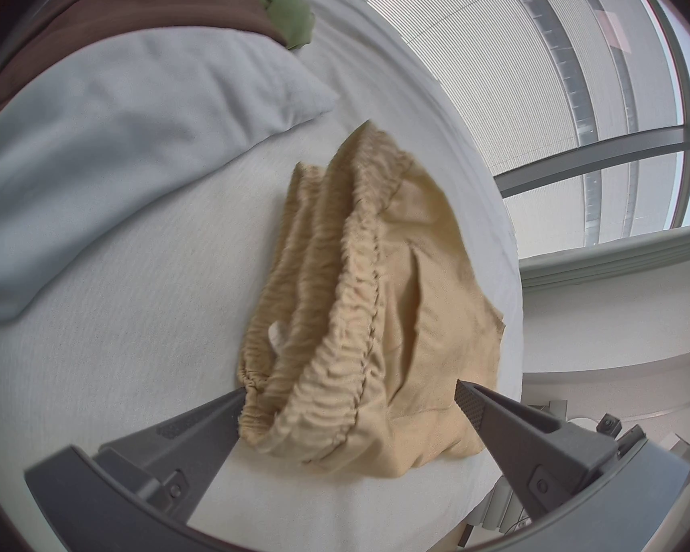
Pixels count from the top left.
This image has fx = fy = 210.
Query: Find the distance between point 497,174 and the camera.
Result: It's 1081 millimetres away.
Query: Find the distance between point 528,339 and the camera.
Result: It's 1368 millimetres away.
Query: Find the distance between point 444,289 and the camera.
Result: It's 167 millimetres away.
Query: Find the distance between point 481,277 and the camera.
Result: It's 350 millimetres away.
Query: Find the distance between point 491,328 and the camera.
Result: It's 333 millimetres away.
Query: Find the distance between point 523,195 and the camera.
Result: It's 1005 millimetres away.
